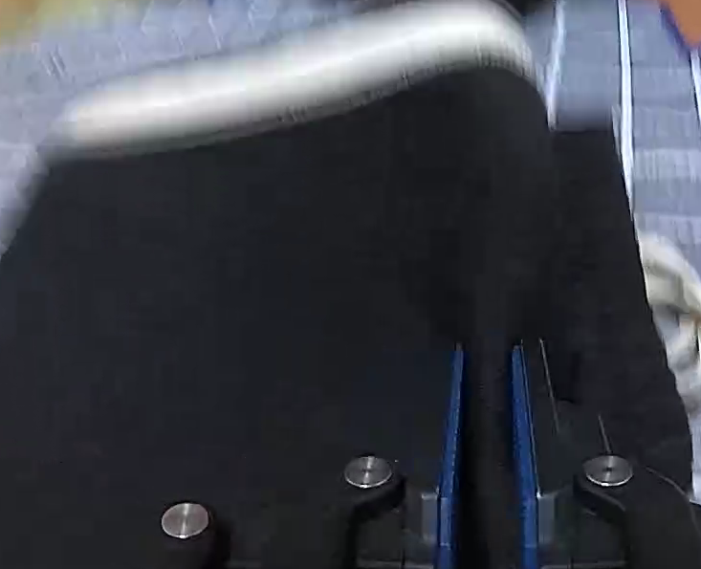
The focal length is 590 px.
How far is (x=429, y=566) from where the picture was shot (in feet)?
0.23

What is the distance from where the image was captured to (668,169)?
0.24 meters

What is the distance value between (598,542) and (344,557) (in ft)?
0.11

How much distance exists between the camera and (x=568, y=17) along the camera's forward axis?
1.132 feet

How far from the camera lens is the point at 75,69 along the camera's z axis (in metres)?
0.54

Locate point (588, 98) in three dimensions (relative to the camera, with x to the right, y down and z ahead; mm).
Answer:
(128, -101, 291)

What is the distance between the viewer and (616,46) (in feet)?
1.03

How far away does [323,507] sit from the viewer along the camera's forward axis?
78 mm

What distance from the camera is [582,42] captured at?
0.33 metres

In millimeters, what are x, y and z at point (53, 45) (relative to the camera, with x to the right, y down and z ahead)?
(-350, -247, 567)

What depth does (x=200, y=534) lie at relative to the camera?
75 millimetres

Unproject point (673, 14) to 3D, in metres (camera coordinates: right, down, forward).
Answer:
(0.209, -0.178, 0.318)

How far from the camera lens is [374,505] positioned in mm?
79
